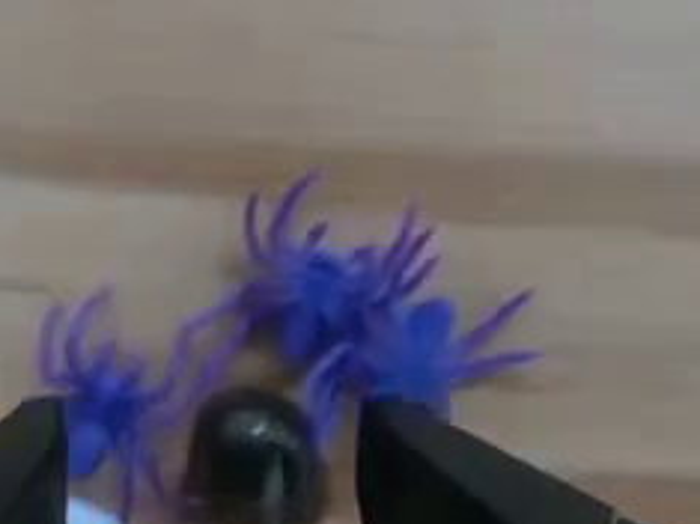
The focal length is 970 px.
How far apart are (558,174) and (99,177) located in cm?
6.1

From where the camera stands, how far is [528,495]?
0.08 metres

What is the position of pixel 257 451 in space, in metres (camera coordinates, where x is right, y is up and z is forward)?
(-0.013, -0.025, 0.129)

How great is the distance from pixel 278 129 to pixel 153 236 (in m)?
0.02

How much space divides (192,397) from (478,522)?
0.06 m

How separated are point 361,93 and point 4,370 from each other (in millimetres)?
63

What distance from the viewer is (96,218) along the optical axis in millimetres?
130

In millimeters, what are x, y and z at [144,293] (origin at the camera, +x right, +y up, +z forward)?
(-29, -4, 132)

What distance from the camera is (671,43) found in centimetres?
13.5

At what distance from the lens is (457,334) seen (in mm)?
136

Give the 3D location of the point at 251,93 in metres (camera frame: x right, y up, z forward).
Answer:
(-0.014, 0.023, 0.131)

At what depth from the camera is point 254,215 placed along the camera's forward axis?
0.431 ft

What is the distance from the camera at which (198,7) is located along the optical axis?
129 mm

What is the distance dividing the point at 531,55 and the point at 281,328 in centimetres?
4.8

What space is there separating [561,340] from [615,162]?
0.96 inches

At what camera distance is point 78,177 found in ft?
0.43

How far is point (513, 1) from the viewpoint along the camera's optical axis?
133 mm

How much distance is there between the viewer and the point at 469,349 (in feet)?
0.45
